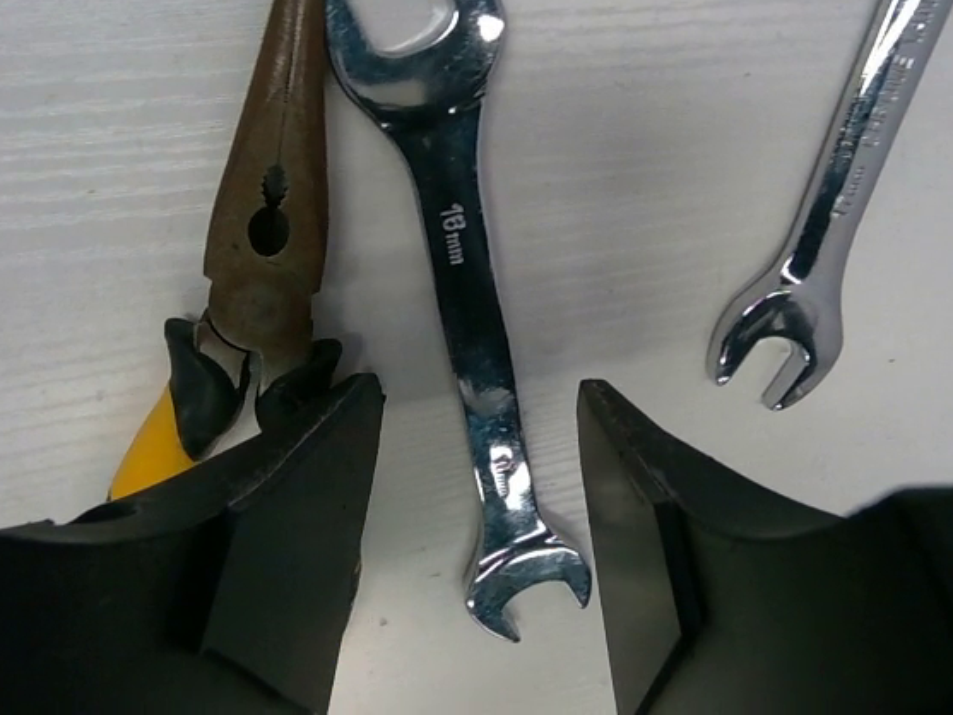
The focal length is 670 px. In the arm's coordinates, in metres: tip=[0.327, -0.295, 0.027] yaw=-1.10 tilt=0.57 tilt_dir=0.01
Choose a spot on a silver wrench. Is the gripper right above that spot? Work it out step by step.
Silver wrench: pixel (461, 272)
Where the gripper would land: (476, 387)
Offset right in the picture ≈ -0.003 m
Offset up in the picture ≈ 0.027 m
Picture right, in the arm's axes = (cos(yaw), sin(yaw)) = (cos(-1.10), sin(-1.10)) = (0.454, -0.891)
Picture up, in the arm's axes = (-sin(yaw), cos(yaw)) = (0.891, 0.454)
Move = offset right * picture right + offset up * picture up = -0.003 * (0.454, -0.891) + 0.027 * (0.891, 0.454) = (0.023, 0.015) m
New position = tip + move = (0.327, -0.295) + (0.023, 0.015) = (0.350, -0.280) m
Length of the move = sqrt(0.023^2 + 0.015^2) = 0.027 m
Lined up (within 0.02 m)? 0.027 >= 0.02, so no
